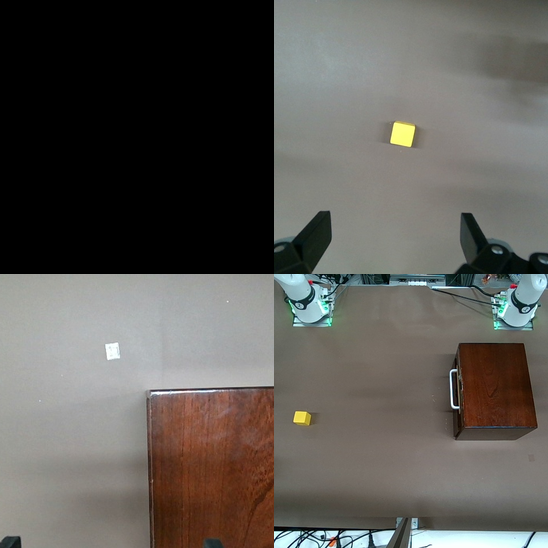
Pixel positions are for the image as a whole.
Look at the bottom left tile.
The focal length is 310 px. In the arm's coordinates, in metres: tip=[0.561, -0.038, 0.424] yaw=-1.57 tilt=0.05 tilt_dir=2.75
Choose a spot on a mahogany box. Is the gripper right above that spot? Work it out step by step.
Mahogany box: pixel (253, 498)
Going straight down, the gripper lands at: (131, 430)
Gap right in the picture: about 0.158 m
Gap up in the picture: about -0.059 m
Picture right, in the arm's axes = (cos(yaw), sin(yaw)) = (cos(-1.57), sin(-1.57)) = (0.001, -1.000)
Picture up, in the arm's axes = (-sin(yaw), cos(yaw)) = (1.000, 0.001)
Move = gap right * picture right + gap up * picture up = 0.158 * (0.001, -1.000) + (-0.059) * (1.000, 0.001) = (-0.059, -0.158) m
Goal = tip + move = (0.561, -0.038) + (-0.059, -0.158) = (0.502, -0.196) m
Length of the move = sqrt((-0.059)^2 + (-0.158)^2) = 0.169 m
Lined up (within 0.02 m)? 0.169 >= 0.02, so no
